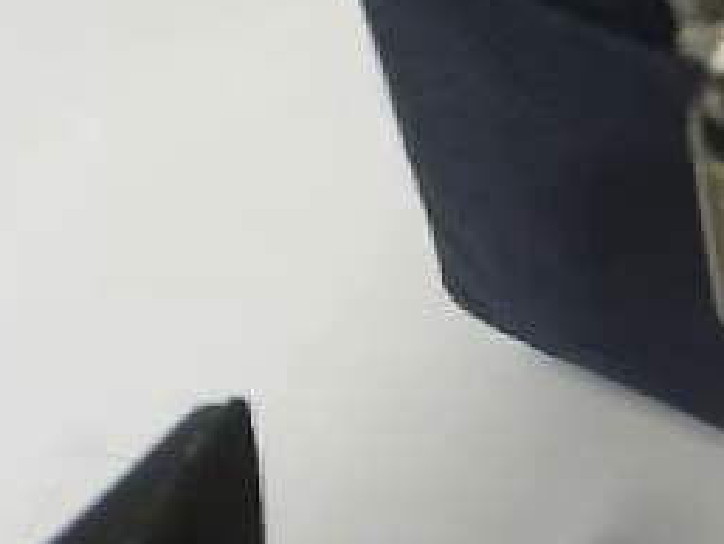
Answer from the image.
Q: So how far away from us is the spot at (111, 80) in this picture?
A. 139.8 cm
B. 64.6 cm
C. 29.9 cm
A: C
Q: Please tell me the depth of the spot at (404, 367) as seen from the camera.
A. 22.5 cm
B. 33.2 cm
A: A
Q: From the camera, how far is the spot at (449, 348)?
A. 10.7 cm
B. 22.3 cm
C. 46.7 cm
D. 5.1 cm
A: B
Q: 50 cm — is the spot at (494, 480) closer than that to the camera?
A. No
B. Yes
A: B
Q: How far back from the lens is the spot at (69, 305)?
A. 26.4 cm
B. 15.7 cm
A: A
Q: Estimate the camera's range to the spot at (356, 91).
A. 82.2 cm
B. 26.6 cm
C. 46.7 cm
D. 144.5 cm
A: B
